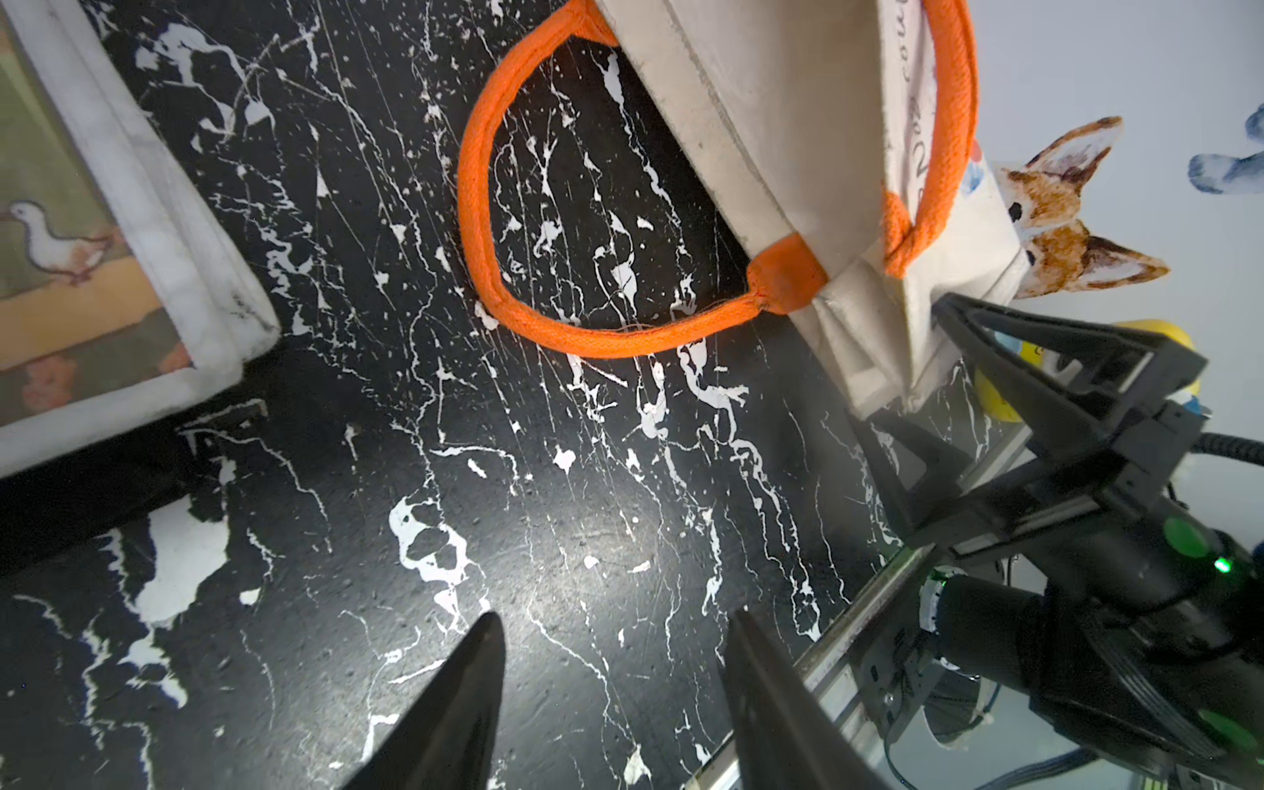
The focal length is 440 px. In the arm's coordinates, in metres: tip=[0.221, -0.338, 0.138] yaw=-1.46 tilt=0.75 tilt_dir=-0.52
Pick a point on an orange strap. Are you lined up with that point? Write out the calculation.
Orange strap: at (783, 272)
Going straight down, the gripper lands at: (487, 532)
Offset right in the picture ≈ 0.144 m
Offset up in the picture ≈ 0.124 m
Picture right, in the arm's axes = (cos(yaw), sin(yaw)) = (cos(-1.46), sin(-1.46)) = (0.111, -0.994)
Picture up, in the arm's axes = (-sin(yaw), cos(yaw)) = (0.994, 0.111)
Move = offset right × picture right + offset up × picture up = 0.144 × (0.111, -0.994) + 0.124 × (0.994, 0.111) = (0.139, -0.129) m
Target = tip + move = (0.221, -0.338) + (0.139, -0.129) = (0.360, -0.467) m
Distance to move = √(0.139² + (-0.129)²) = 0.190 m
Lined up (within 0.02 m)? 0.190 ≥ 0.02, so no
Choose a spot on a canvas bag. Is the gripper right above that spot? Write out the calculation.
Canvas bag: at (774, 113)
Going straight down, the gripper lands at: (487, 532)
Offset right in the picture ≈ 0.117 m
Offset up in the picture ≈ 0.188 m
Picture right, in the arm's axes = (cos(yaw), sin(yaw)) = (cos(-1.46), sin(-1.46)) = (0.111, -0.994)
Picture up, in the arm's axes = (-sin(yaw), cos(yaw)) = (0.994, 0.111)
Move = offset right × picture right + offset up × picture up = 0.117 × (0.111, -0.994) + 0.188 × (0.994, 0.111) = (0.200, -0.095) m
Target = tip + move = (0.221, -0.338) + (0.200, -0.095) = (0.421, -0.433) m
Distance to move = √(0.200² + (-0.095)²) = 0.221 m
Lined up (within 0.02 m)? 0.221 ≥ 0.02, so no
